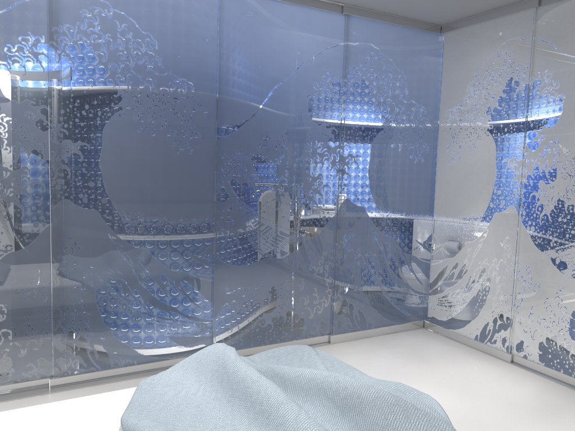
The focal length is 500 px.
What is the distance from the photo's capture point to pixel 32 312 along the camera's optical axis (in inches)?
122

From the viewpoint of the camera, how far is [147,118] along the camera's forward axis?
3307mm

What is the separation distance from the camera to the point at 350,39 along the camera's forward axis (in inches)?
156

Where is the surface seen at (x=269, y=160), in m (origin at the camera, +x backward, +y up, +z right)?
(-3.75, 0.42, -0.14)

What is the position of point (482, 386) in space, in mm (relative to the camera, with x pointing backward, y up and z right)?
(-3435, -1179, 1346)

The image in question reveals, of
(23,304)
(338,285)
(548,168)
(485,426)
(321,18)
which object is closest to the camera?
(485,426)

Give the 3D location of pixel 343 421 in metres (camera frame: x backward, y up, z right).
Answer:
(-1.96, -0.81, 0.22)

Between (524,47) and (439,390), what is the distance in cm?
256

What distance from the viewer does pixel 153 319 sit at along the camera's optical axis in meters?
3.46

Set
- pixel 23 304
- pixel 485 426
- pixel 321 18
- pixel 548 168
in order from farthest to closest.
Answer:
pixel 321 18 > pixel 548 168 > pixel 23 304 > pixel 485 426

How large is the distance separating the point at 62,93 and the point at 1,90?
324 mm

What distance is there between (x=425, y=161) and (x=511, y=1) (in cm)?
142

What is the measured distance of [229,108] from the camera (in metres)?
3.55

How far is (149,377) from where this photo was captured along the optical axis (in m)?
2.35

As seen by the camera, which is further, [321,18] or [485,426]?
[321,18]

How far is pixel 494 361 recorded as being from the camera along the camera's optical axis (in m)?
3.89

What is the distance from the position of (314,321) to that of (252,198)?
117 cm

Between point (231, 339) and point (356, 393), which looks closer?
point (356, 393)

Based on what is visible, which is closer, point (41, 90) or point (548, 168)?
point (41, 90)

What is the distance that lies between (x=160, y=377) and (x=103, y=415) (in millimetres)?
344

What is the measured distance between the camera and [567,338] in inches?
137

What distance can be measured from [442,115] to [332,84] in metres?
1.13

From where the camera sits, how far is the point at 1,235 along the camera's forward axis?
299 cm
